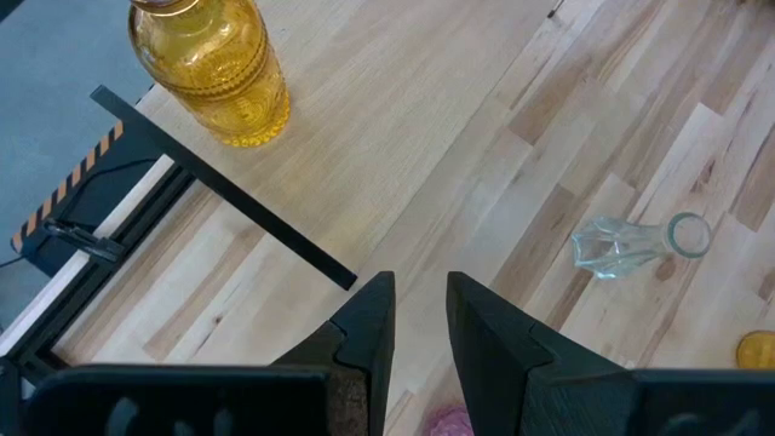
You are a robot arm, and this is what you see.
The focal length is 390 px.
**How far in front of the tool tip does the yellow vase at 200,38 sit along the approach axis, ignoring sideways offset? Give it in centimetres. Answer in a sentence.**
The remaining forward travel before the fingers are even with the yellow vase at 200,38 is 10.3 centimetres.

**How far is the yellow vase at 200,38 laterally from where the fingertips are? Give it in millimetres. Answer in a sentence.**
The side offset from the fingertips to the yellow vase at 200,38 works out to 99 millimetres to the left.

